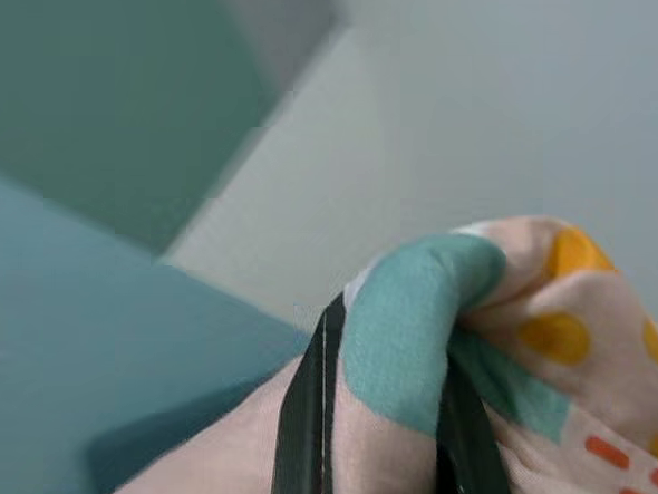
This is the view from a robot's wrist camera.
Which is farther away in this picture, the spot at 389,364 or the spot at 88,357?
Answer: the spot at 88,357
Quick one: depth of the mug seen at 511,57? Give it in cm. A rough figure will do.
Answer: not in frame
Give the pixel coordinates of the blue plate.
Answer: not in view
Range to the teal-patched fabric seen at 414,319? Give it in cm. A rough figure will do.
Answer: approx. 7 cm
